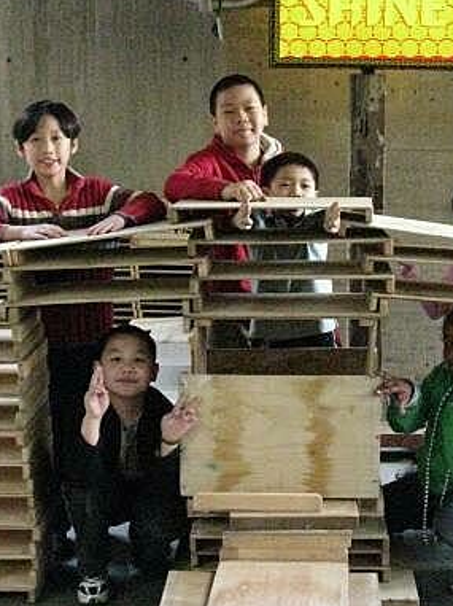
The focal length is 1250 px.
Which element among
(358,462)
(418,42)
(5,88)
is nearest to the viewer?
(358,462)

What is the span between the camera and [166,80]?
12.2 meters

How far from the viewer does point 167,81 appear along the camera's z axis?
1220cm

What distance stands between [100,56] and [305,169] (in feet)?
24.4

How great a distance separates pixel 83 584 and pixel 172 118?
7423mm

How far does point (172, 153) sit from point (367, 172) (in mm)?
3410

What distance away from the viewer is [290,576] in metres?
4.74

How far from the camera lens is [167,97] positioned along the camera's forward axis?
1221 cm

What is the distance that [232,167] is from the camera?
555 centimetres

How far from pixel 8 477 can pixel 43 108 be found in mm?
1610

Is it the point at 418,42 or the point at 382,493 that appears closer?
the point at 382,493

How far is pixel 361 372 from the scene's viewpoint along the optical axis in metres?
5.52

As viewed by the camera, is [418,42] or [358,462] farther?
[418,42]

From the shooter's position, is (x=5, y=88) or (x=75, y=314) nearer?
(x=75, y=314)

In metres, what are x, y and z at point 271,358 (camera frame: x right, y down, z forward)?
(0.20, 0.25, 5.57)

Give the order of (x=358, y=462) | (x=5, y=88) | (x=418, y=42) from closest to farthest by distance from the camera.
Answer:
(x=358, y=462) → (x=418, y=42) → (x=5, y=88)

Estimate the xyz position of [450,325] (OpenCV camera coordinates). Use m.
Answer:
(0.98, 0.10, 5.46)

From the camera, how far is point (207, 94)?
1209cm

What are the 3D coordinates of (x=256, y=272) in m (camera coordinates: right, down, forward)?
(0.13, -0.13, 5.24)

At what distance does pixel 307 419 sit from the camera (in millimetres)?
5169

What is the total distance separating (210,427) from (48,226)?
3.64ft

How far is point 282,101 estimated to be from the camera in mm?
9370

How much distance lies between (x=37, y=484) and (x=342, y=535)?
1375mm
